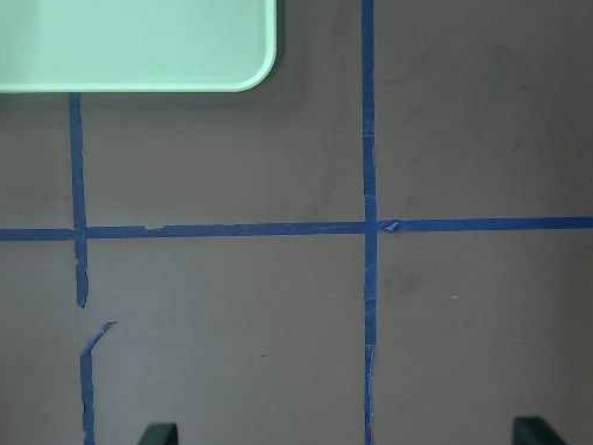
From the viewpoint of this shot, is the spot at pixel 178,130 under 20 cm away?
No.
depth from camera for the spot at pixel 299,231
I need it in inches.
Looks like 18.0 in.
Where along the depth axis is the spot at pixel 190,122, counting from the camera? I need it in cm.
It's roughly 45.3 cm from the lens.
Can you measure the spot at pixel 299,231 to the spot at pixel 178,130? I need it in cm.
13.0 cm or so.
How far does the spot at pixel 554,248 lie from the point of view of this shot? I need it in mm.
Roughly 460 mm.
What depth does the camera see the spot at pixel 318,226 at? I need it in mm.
Somewhere near 458 mm.
